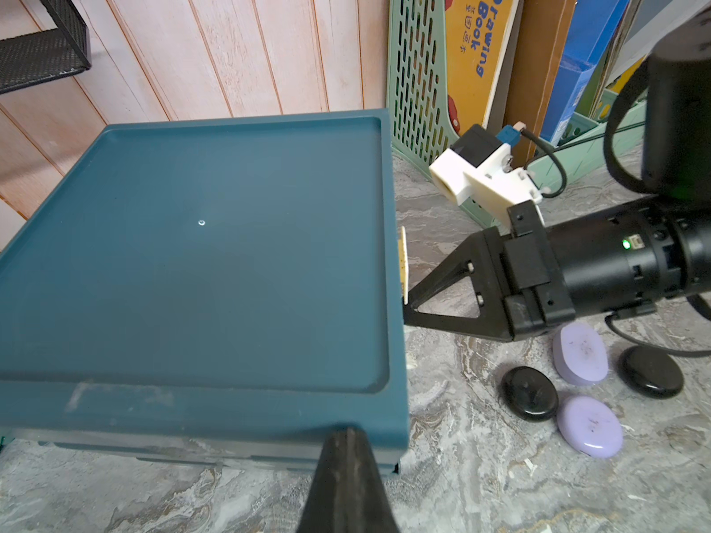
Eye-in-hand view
Operator: The spot at (594, 503) or the spot at (664, 260), farther from camera?
Robot: The spot at (594, 503)
Operator: Compute the norm of the vector from the spot at (93, 314) to the spot at (664, 260). Answer in mm. Spell it out.
Robot: Two hundred sixty-eight millimetres
Operator: Please tell me the depth of the spot at (526, 492) as seen from the camera. Answer in mm. Spell it out.
Robot: Two hundred sixty-two millimetres
Operator: The spot at (526, 492) and the spot at (436, 457): distance in mm? Spell it out.
Robot: Seventy-eight millimetres
Operator: Is it the spot at (93, 314) or the spot at (359, 384) that's closer to the camera?
Robot: The spot at (359, 384)
Operator: need distance the spot at (93, 295) to the spot at (359, 384)
Answer in mm. Spell it out.
Robot: One hundred thirty millimetres
Operator: is the camera less than 90 millimetres away from the spot at (93, 295)
Reply YES or NO.
Robot: NO
